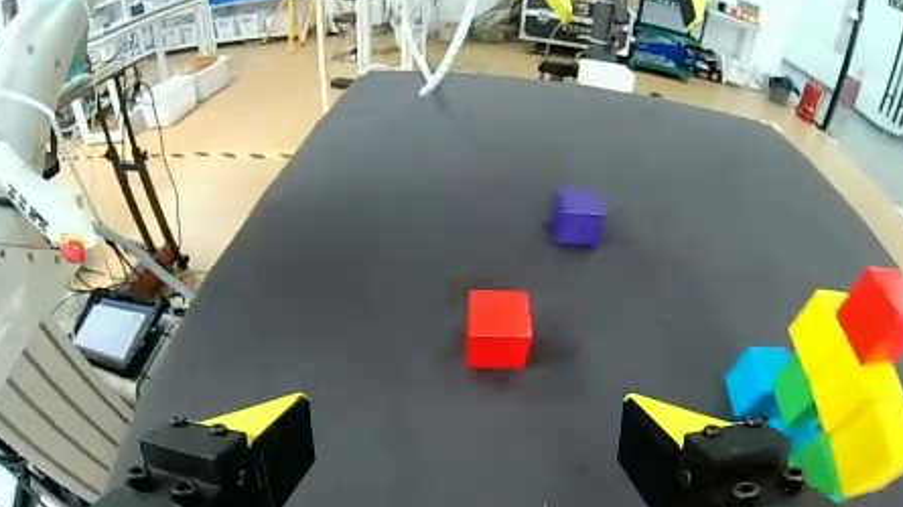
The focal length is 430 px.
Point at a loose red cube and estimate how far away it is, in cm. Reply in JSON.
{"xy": [498, 327], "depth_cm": 20.5}
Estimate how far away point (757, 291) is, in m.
0.28
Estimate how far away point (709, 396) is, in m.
0.21
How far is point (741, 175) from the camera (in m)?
0.42
